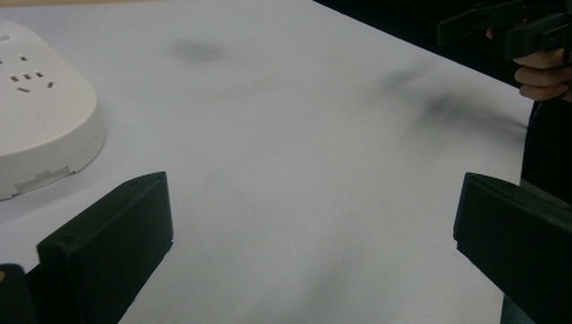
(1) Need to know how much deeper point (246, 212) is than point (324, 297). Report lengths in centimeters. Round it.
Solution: ~3 centimetres
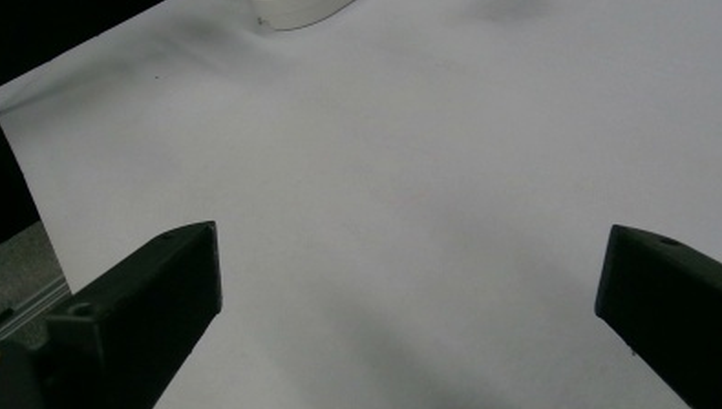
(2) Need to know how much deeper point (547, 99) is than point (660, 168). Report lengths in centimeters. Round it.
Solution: ~4 centimetres
